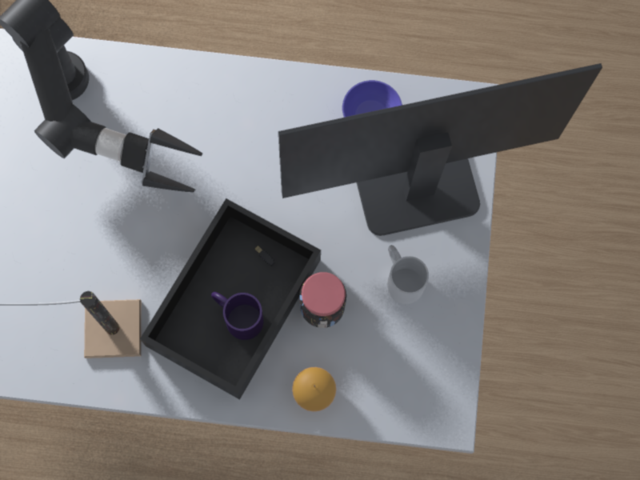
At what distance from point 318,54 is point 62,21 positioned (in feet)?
4.230

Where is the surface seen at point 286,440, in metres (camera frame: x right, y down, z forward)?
(-0.087, 0.514, 2.927)

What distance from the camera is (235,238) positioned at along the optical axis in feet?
7.031

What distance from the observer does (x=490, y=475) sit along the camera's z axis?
291.1 cm

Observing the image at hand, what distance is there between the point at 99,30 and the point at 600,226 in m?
1.495

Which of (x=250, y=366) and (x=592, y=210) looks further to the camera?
(x=592, y=210)

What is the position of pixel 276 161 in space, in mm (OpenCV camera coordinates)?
(-84, -151, 2188)

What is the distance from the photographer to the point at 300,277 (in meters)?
2.051

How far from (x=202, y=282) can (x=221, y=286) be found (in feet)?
0.114

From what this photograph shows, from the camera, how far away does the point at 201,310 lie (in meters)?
2.105

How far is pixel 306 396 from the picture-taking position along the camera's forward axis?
78.81 inches

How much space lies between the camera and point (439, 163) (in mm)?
1982

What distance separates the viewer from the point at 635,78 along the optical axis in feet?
10.527

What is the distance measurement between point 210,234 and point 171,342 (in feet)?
0.689

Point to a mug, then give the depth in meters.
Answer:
(241, 314), 2.100 meters

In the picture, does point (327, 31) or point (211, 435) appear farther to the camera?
point (327, 31)

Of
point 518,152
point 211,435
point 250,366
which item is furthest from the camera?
point 518,152

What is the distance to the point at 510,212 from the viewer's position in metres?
3.098
